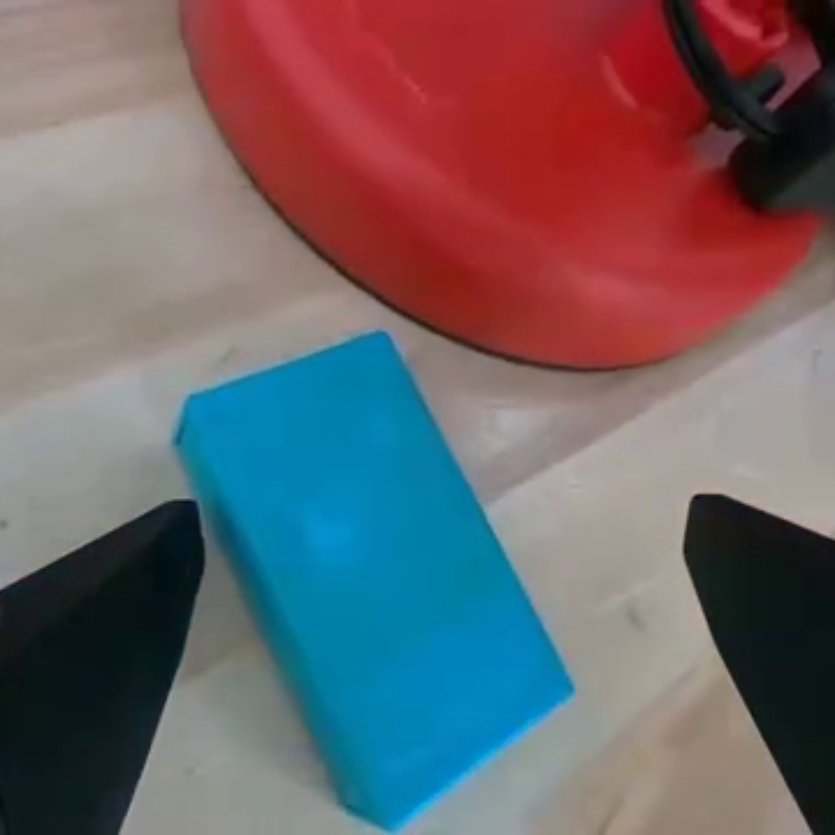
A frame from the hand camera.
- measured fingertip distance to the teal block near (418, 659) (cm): 2
